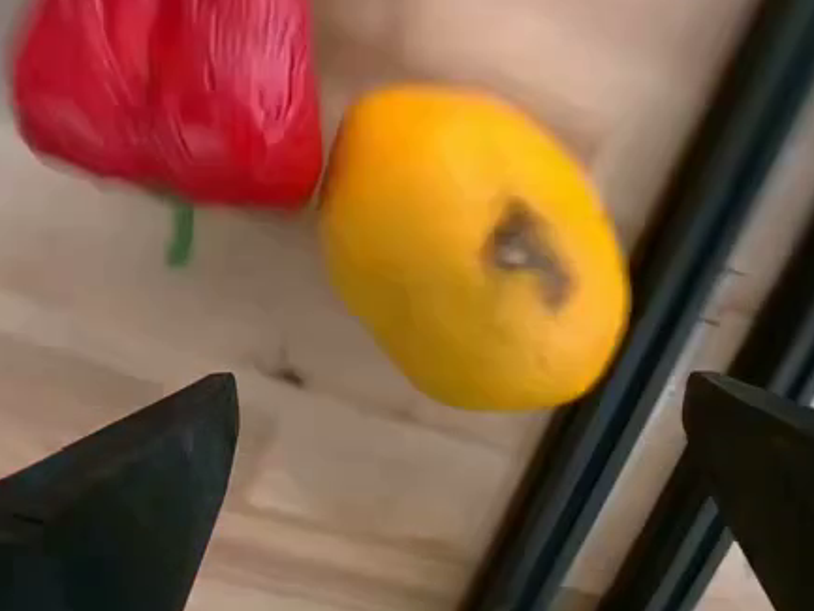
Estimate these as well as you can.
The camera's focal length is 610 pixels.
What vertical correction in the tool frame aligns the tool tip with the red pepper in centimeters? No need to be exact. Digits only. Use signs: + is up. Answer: +5
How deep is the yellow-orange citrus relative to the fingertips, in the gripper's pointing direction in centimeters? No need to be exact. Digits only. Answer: 3
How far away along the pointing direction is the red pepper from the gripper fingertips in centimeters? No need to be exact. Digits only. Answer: 2
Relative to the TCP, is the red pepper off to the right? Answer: no
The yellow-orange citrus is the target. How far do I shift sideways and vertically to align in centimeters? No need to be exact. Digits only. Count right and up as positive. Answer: [+0, +2]
